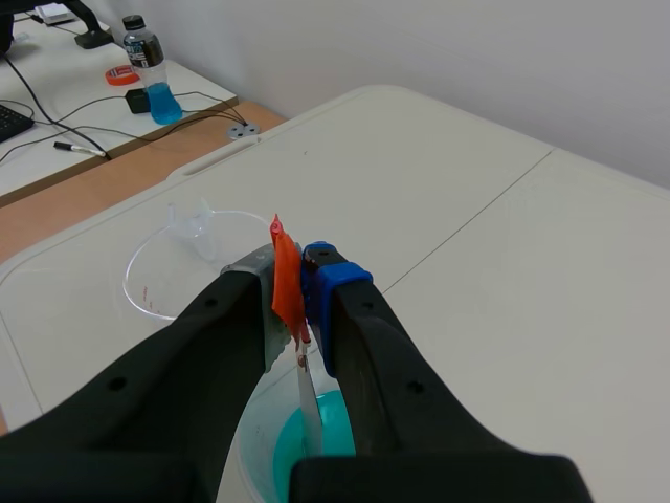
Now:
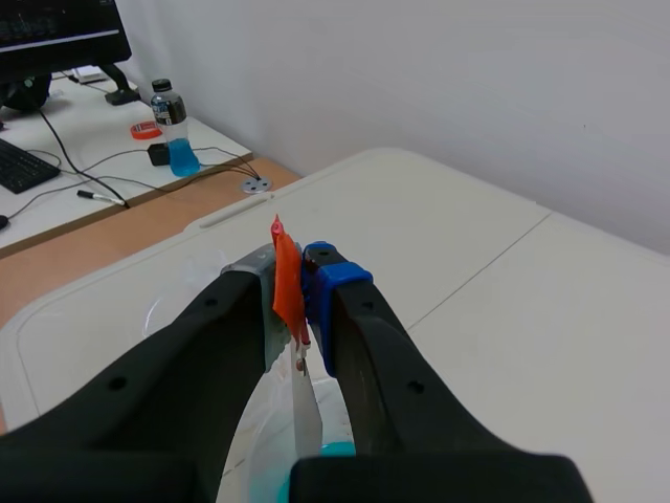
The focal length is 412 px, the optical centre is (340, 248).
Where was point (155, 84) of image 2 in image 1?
[126, 21]
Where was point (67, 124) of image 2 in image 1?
[37, 70]
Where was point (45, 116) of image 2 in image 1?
[12, 63]
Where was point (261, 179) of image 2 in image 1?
[248, 125]
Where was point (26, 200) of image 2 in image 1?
[1, 154]
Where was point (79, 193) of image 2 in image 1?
[56, 145]
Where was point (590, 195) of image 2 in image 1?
[593, 130]
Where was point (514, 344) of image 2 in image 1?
[512, 285]
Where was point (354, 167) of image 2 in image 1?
[344, 106]
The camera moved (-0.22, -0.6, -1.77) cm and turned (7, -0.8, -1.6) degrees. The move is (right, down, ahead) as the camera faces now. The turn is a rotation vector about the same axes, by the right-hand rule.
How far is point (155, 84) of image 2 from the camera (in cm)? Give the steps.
Match in image 1: (126, 21)
Lens distortion: small
With the camera's turn undone = (126, 21) rotated by (-7, 0.8, 1.6) degrees = (150, 79)
Disparity in x = 150 - 155 = -5 px, too small to triangulate
Depth ≈ 88.3 cm
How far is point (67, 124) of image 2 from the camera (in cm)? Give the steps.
Match in image 1: (37, 70)
Lens distortion: small
With the camera's turn undone = (37, 70) rotated by (-7, 0.8, 1.6) degrees = (63, 121)
Disparity in x = 63 - 67 = -4 px, too small to triangulate
Depth ≈ 126.2 cm
